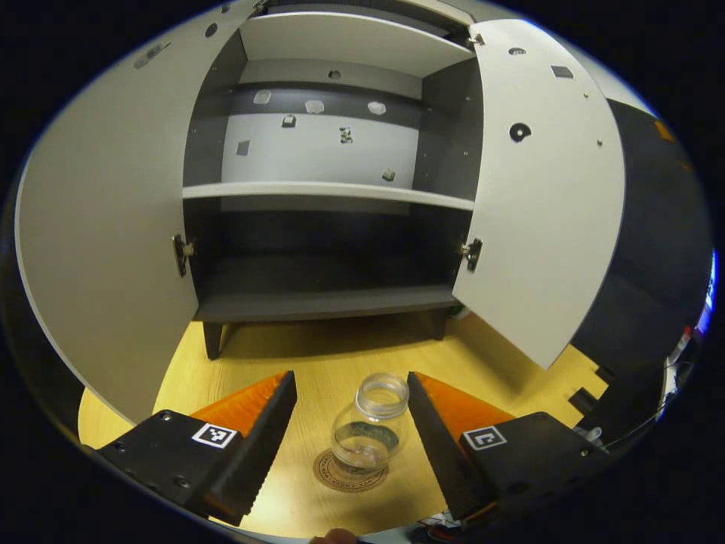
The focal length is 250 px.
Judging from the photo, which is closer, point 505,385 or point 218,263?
point 505,385

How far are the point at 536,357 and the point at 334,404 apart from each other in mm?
295

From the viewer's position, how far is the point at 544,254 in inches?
9.42

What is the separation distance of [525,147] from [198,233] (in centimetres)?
51.1

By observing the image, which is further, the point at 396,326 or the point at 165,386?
the point at 396,326

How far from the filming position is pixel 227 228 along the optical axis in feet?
1.579

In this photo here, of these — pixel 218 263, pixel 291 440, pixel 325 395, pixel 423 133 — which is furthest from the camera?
pixel 423 133

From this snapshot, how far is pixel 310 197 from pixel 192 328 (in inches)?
16.42

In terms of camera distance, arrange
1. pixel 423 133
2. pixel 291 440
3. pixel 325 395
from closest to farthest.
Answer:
pixel 291 440 → pixel 325 395 → pixel 423 133

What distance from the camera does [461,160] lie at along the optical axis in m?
0.396

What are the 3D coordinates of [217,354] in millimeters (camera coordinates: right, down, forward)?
(-255, 167, 350)

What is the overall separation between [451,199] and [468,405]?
32.7cm

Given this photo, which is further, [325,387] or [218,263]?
[218,263]

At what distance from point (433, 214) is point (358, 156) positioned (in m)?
0.241

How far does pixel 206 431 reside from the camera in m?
0.059

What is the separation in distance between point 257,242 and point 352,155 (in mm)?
324

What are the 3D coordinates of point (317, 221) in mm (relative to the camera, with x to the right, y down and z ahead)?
(-102, -132, 533)

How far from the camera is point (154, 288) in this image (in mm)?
172

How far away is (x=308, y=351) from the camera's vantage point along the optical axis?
407mm

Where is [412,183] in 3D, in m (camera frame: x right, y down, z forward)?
(0.133, -0.263, 0.585)

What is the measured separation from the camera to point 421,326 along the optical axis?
0.510 metres

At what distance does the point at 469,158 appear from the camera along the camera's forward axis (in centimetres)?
37.0

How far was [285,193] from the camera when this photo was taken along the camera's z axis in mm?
269
